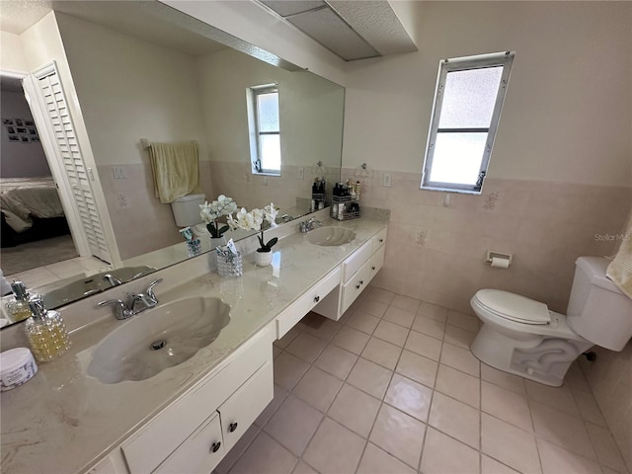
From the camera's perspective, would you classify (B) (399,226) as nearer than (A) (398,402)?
No

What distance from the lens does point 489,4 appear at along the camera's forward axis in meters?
1.58

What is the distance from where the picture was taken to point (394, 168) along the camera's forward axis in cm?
216

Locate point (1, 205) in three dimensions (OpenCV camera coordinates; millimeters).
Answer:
(-904, -89, 729)

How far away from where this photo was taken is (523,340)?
160 centimetres

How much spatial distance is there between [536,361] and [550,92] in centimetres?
170

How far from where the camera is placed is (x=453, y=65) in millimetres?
1833

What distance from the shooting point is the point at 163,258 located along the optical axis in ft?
3.77

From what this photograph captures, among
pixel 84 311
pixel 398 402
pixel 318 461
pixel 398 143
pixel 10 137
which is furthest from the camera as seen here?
pixel 398 143

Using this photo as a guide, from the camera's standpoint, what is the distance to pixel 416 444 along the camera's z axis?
126 cm

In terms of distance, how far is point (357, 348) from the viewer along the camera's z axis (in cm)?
186

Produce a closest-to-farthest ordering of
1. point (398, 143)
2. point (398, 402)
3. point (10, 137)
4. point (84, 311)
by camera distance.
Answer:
1. point (10, 137)
2. point (84, 311)
3. point (398, 402)
4. point (398, 143)

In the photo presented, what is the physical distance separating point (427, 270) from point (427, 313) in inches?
15.1

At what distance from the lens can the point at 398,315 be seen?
222 centimetres

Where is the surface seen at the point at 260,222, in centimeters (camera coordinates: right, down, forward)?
(-30, -8, 138)

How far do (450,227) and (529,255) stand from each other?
56 centimetres

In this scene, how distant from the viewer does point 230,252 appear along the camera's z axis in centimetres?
126

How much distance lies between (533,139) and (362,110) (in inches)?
48.2

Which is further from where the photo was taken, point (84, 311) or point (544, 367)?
point (544, 367)

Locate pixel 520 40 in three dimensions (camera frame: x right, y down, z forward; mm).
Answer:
(1271, -1215, 1571)

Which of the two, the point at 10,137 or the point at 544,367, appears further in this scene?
the point at 544,367

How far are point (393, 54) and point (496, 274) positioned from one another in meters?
1.89

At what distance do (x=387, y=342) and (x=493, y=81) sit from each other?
2.00 meters
